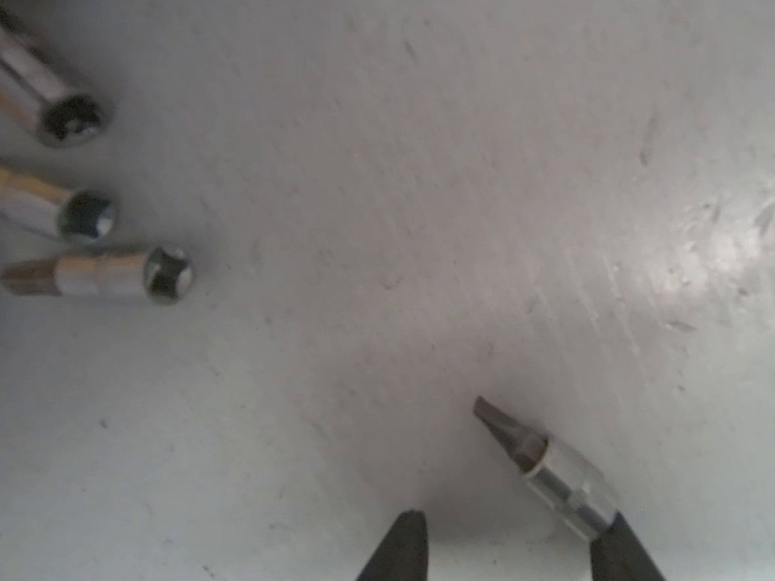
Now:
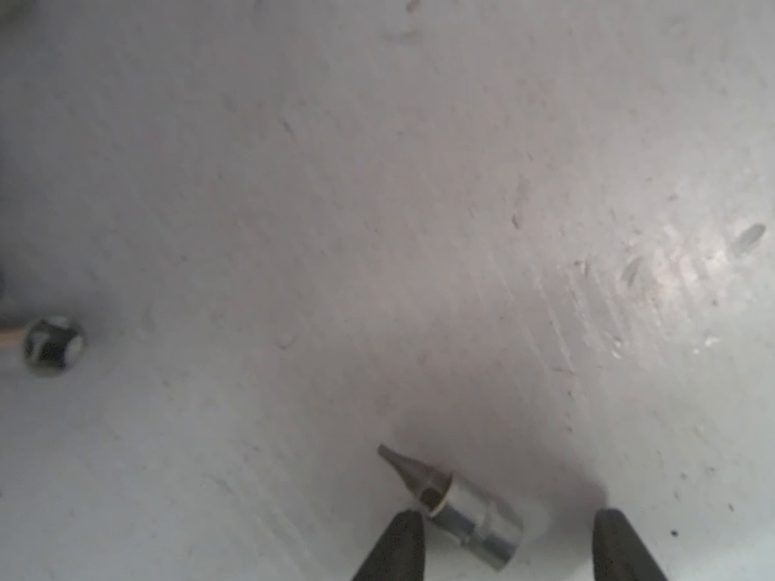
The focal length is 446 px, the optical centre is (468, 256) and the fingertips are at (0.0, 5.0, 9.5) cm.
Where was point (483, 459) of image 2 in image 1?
[586, 416]
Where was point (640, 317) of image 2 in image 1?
[771, 268]
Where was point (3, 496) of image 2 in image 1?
[108, 427]
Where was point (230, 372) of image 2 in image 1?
[333, 312]
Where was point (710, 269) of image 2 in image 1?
out of view
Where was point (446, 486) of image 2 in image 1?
[543, 447]
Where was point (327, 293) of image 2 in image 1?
[437, 231]
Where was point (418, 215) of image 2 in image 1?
[539, 148]
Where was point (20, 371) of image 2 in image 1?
[139, 297]
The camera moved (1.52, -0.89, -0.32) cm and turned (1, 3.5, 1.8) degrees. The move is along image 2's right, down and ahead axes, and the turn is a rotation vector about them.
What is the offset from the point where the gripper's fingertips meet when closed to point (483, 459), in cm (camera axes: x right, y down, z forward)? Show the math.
Match in image 1: (586, 416)
Lens distortion: small
Corrected for the turn = (586, 416) rotated by (-1, -3.5, -1.8) degrees = (563, 419)
Shift in x = 563 - 483 = 80 px
Pixels from centre = 563 - 468 = 95 px
Depth = (focal length * move right - pixels from centre * move ahead) / shift = (446 * 1.52 - 95 * (-0.32)) / 80 = (677.92 - (-30.4)) / 80 = 708.32 / 80 = 8.9 cm
Right of the camera ~ 0.3 cm
Down from the camera ~ 3.8 cm
Offset = (right, down, depth) - fingertips = (0.3, 3.8, 8.9) - (0.0, 5.0, 9.5) = (0.3, -1.2, -0.6) cm
If I closed now, would that point be between the fingertips? maybe
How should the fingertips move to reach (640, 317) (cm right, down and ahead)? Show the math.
Match in image 1: (771, 268)
Lens distortion: small
Corrected for the turn = (771, 268) rotated by (-1, -3.5, -1.8) degrees = (733, 266)
Shift in x = 733 - 640 = 93 px
Pixels from centre = 733 - 468 = 265 px
Depth = (focal length * move right - pixels from centre * move ahead) / shift = (446 * 1.52 - 265 * (-0.32)) / 93 = (677.92 - (-84.8)) / 93 = 762.72 / 93 = 8.2 cm
Right of the camera = (x - centre x) * depth / focal length = (640 - 468) * 8.2 / 446 = 3.2 cm
Down from the camera = (y - centre y) * depth / focal length = (317 - 256) * 8.2 / 446 = 1.1 cm
Offset = (right, down, depth) - fingertips = (3.2, 1.1, 8.2) - (0.0, 5.0, 9.5) = (3.2, -3.9, -1.3) cm
If I closed now, would that point be between the fingertips? no
